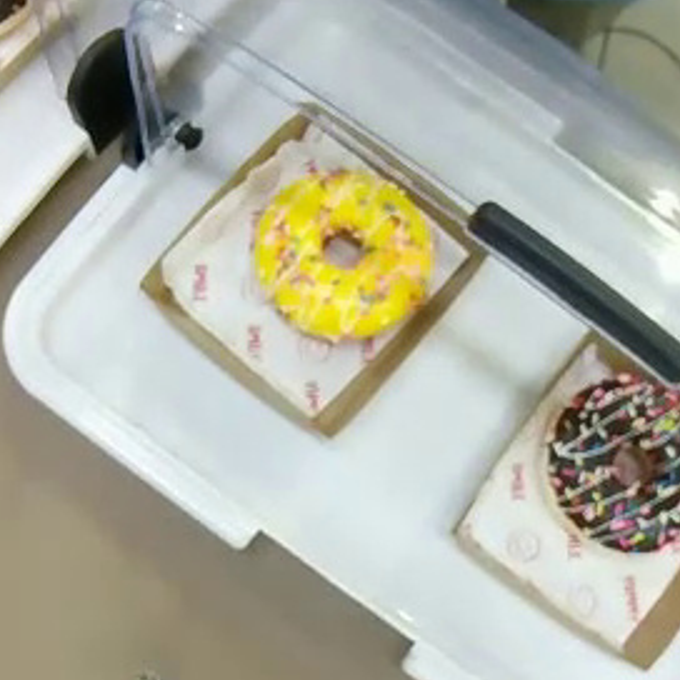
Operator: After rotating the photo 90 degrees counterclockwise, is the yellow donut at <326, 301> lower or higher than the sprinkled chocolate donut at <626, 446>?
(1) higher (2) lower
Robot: (2) lower
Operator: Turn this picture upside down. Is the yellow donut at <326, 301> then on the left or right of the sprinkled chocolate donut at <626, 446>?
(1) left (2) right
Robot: (2) right
